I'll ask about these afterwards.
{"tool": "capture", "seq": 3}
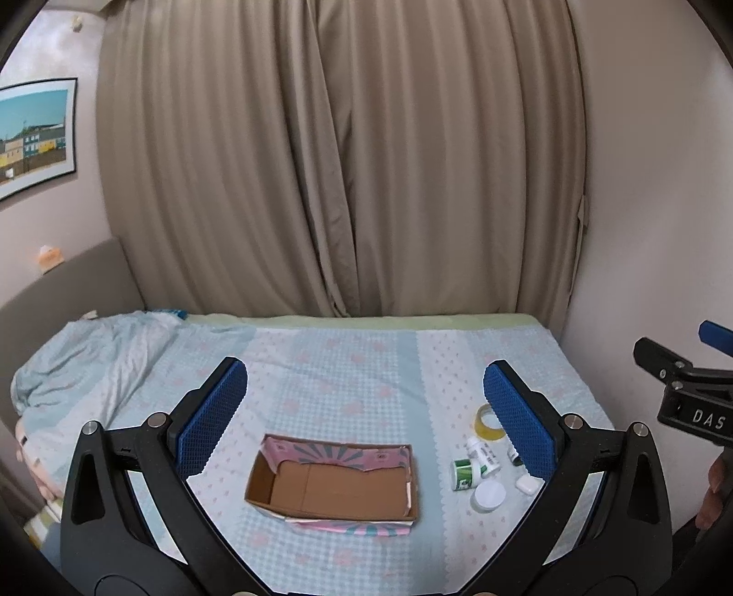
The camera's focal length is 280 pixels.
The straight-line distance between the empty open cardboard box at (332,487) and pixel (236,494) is 0.217 m.
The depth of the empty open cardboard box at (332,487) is 0.462 m.
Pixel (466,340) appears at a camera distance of 0.869 m.
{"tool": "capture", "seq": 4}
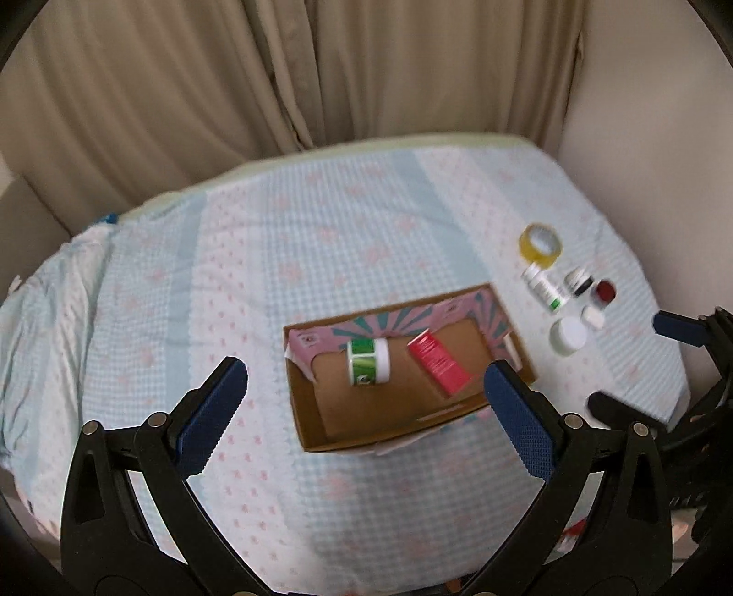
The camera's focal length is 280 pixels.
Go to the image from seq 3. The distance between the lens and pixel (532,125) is 0.699 m.
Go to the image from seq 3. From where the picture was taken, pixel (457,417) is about 0.610 m away.
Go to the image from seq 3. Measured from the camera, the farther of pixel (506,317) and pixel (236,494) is pixel (506,317).
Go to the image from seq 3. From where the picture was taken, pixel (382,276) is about 1.026 m away.
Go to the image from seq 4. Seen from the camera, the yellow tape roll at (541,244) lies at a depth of 0.521 m.
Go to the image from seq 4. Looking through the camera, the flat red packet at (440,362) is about 0.379 m away.
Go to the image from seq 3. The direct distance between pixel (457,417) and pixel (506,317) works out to 0.510 m.
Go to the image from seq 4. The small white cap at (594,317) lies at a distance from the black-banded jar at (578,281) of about 0.080 m.
